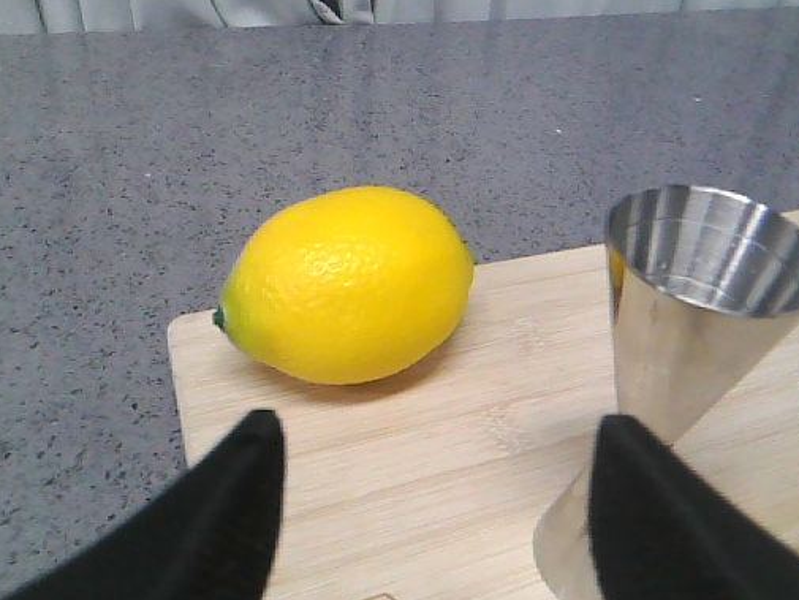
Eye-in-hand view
Which side of the lemon would I tap, right or left as seen in the image, to move it closer to the steel jigger? -> Left
If the lemon is tapped gently on its right side as the camera sees it, so it shifts a bit, are the steel jigger and the lemon closer together or further apart afterwards? -> Further apart
